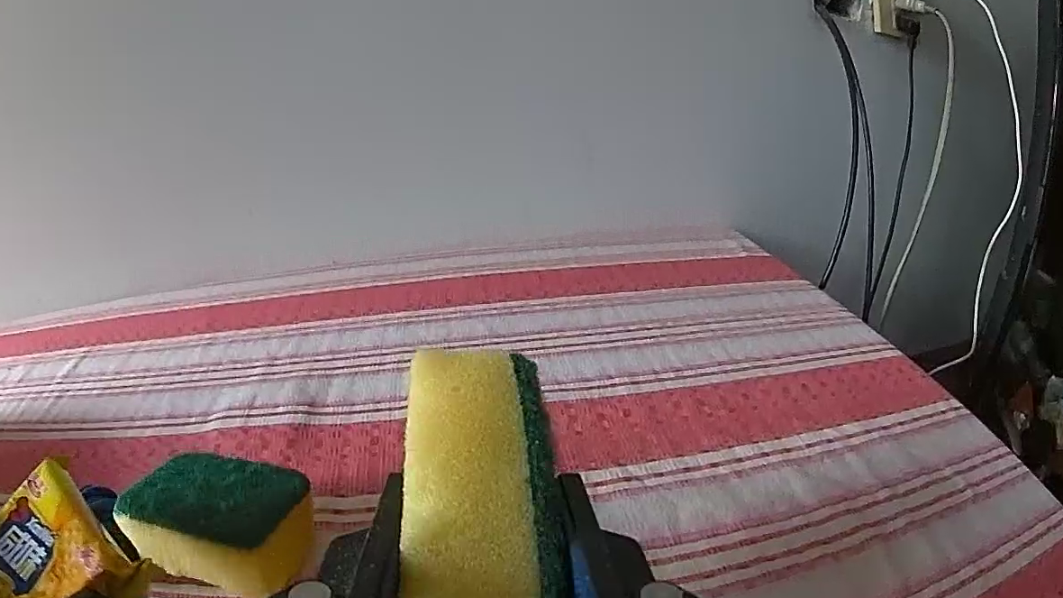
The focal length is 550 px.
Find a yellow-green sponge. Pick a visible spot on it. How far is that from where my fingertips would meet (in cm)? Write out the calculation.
Where the fingertips would meet: pixel (471, 497), depth ~ 12.9 cm
Yellow-green sponge: pixel (485, 549), depth ~ 9.5 cm
Forward = object depth - fingertip depth = 9.5 - 12.9 = -3.4 cm
Right of the fingertips ~ 0.2 cm
Down from the fingertips ~ 0.0 cm
Straight-line distance = sqrt(forward**2 + right**2 + down**2) = sqrt((-3.4)**2 + 0.2**2 + 0.0**2) = 3.4 cm
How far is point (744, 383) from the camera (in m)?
0.257
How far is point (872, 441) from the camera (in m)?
0.208
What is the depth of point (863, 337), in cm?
28.3
